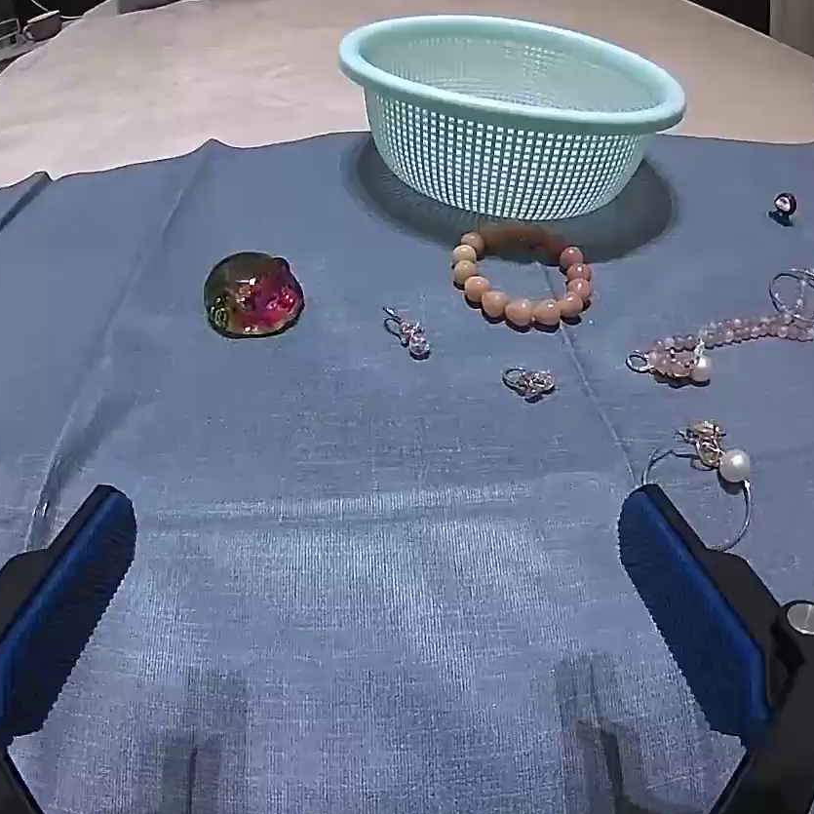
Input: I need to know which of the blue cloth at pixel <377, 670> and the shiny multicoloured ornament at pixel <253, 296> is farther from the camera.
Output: Probably the shiny multicoloured ornament.
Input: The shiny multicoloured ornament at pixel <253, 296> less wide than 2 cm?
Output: No.
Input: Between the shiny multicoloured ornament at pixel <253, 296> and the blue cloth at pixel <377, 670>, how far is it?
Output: Around 165 mm.
